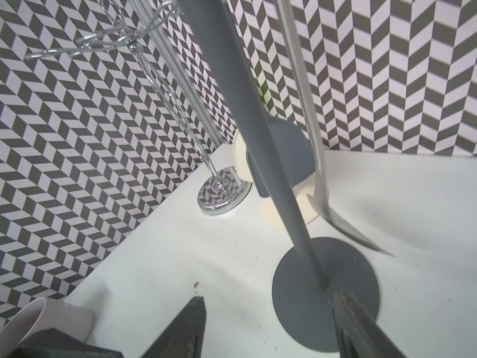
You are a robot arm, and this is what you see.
1. Please state the horizontal and vertical adjustment that aligns the gripper's axis with the dark stand at (303,318).
Needs 6.0 cm to the right and 16.6 cm down to point at the dark stand at (303,318).
2. gripper pushed 20 cm where it points... still short of the dark stand at (303,318)?
no
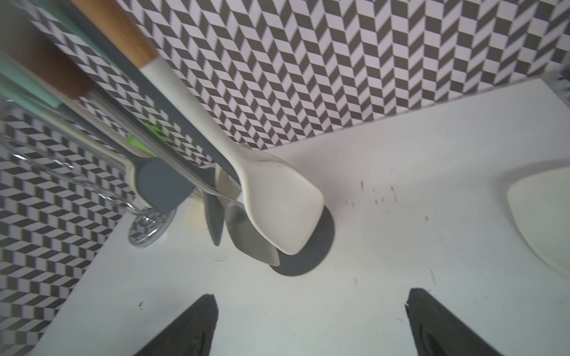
3. Please state the horizontal and vertical adjustment that aligns the gripper's axis with the wooden handle at (56,67).
Needs 14.7 cm to the left and 9.3 cm up to point at the wooden handle at (56,67).
4. gripper pushed 5 cm where it points... still short of the wooden handle at (56,67)?
yes
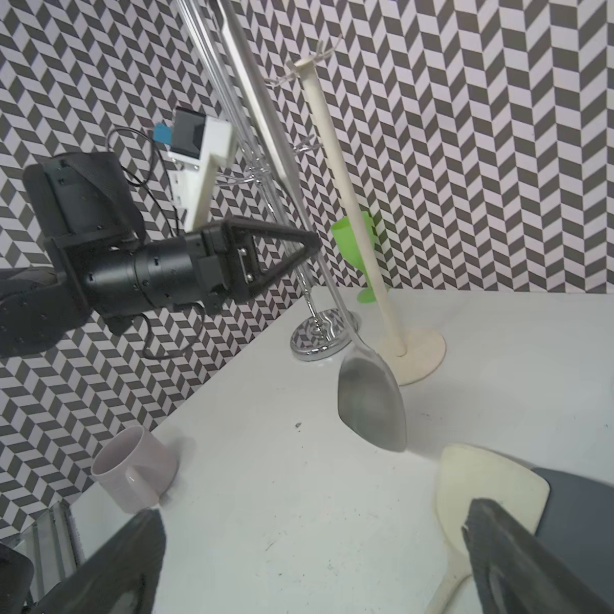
5. gripper pushed 40 cm where it points... still short of the spatula at (478,474)?
no
